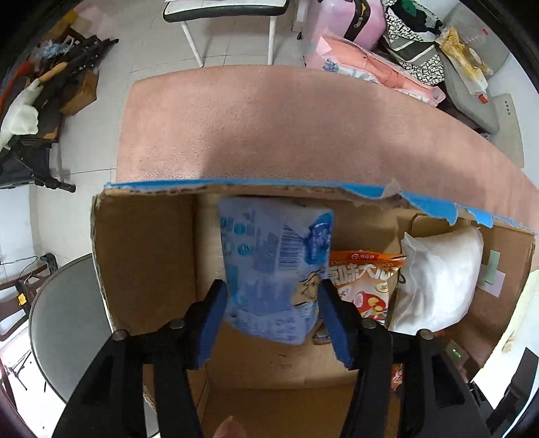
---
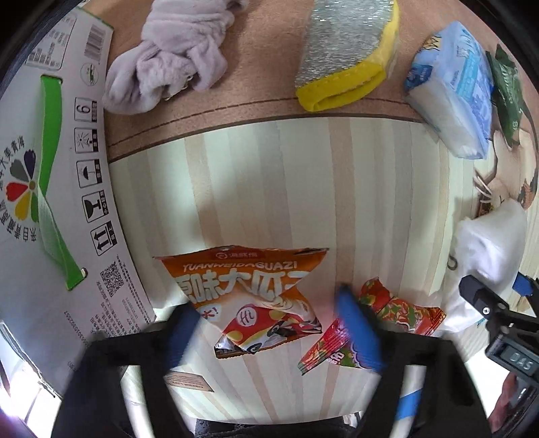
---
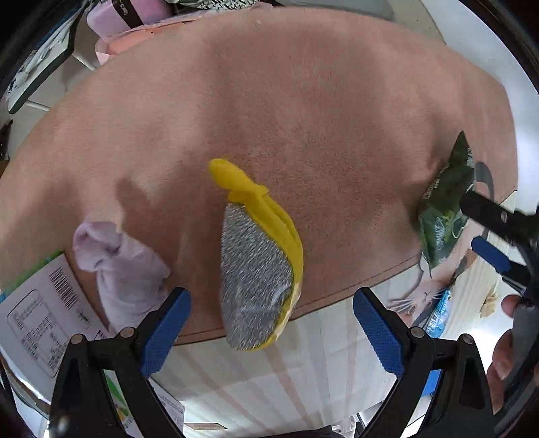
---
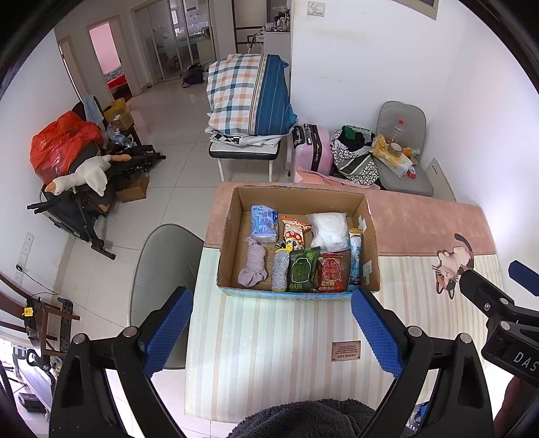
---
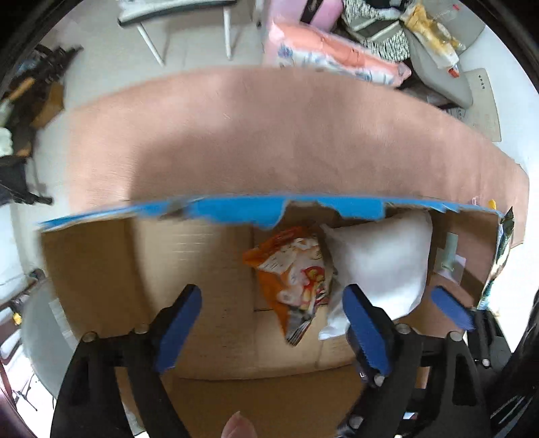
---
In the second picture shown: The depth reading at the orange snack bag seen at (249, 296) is 3 inches.
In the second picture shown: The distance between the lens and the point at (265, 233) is 4 inches.
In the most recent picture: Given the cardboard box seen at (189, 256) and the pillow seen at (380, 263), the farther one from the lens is the cardboard box.
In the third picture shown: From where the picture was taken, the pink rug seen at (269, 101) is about 4 inches away.
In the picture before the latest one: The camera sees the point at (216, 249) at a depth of 21 inches.
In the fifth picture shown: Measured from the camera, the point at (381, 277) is 6 inches away.
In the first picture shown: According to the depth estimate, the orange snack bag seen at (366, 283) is 5 inches from the camera.
